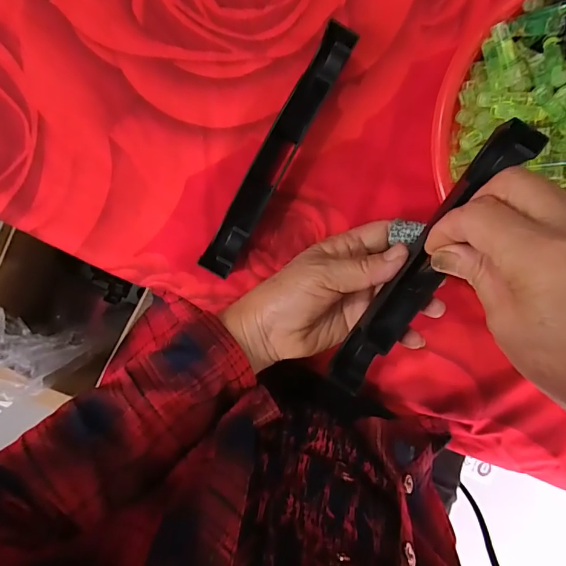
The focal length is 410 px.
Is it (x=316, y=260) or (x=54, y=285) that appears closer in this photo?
(x=316, y=260)

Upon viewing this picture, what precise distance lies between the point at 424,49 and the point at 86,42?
26.1 cm

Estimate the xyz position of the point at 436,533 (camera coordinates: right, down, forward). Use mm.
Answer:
(118, 193, 320)

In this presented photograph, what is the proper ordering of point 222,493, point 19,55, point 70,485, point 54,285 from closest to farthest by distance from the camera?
point 222,493 < point 70,485 < point 19,55 < point 54,285

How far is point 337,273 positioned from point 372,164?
0.11m

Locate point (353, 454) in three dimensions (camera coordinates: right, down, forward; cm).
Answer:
(5.9, 14.3, 34.5)

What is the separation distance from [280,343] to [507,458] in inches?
9.66

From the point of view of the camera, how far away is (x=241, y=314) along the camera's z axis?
0.30 metres

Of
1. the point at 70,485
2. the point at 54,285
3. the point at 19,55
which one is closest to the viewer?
the point at 70,485

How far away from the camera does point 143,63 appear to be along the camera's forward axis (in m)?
0.32

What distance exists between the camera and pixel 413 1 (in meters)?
0.32

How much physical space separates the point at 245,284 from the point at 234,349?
6.2cm

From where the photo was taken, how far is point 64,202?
0.33 m

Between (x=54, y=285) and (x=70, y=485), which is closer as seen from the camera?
(x=70, y=485)

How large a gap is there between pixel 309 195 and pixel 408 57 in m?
0.13

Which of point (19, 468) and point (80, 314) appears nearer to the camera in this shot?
point (19, 468)

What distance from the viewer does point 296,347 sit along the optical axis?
0.30m

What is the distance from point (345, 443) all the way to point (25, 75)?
15.24 inches

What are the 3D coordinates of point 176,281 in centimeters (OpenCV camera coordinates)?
(-8.5, -0.1, 33.2)

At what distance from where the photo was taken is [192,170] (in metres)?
0.33

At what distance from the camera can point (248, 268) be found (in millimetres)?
334

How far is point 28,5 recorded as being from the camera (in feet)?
1.02

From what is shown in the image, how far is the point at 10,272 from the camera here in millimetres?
624
